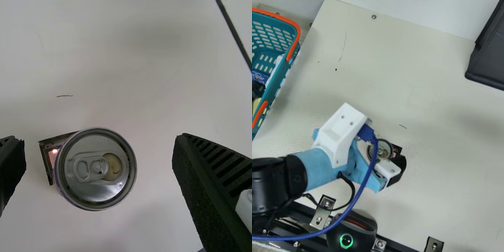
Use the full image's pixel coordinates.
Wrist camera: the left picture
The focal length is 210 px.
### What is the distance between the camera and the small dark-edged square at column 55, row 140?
It's 0.274m away.

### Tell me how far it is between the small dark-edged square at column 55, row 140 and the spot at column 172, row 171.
0.185m

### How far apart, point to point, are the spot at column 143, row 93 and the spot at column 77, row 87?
It comes to 0.108m.

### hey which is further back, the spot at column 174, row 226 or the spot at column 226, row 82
The spot at column 226, row 82 is further.

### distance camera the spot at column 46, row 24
Estimated at 0.312m.

